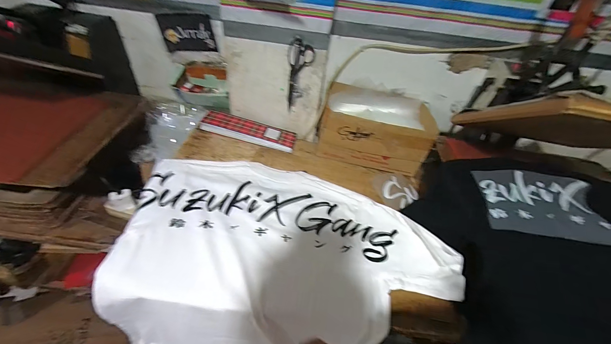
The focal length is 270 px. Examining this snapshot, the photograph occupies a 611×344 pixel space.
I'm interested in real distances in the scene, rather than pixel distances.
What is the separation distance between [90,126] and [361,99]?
89.7 cm

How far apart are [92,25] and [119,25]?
0.309ft

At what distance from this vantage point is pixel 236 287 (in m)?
0.560

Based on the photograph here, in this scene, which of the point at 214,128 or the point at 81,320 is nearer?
the point at 214,128

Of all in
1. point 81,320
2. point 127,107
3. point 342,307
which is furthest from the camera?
point 81,320

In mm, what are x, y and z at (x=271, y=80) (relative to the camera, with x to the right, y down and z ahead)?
(-109, -298, 873)

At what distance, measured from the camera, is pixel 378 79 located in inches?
39.55

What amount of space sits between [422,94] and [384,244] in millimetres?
621

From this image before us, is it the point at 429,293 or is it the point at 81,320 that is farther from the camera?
the point at 81,320

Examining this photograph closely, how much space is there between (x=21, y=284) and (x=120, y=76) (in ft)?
3.498

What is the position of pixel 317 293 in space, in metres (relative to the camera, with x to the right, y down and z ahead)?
(0.026, 0.270, 0.597)

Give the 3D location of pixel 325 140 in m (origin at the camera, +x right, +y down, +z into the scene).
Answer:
(0.069, -0.107, 0.901)

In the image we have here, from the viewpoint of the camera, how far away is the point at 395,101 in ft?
3.424

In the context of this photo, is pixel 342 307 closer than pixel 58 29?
Yes

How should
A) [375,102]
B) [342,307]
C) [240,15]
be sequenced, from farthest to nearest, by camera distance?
[375,102] > [240,15] > [342,307]

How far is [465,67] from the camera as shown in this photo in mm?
950

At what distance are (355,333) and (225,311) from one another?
27.0 centimetres

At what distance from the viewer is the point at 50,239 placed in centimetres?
79.4

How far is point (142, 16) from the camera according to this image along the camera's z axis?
39.95 inches

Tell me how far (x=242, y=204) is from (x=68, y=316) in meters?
1.416

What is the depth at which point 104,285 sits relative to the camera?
53.2cm

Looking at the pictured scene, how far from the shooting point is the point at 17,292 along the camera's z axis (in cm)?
124.7

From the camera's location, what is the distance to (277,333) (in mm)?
542
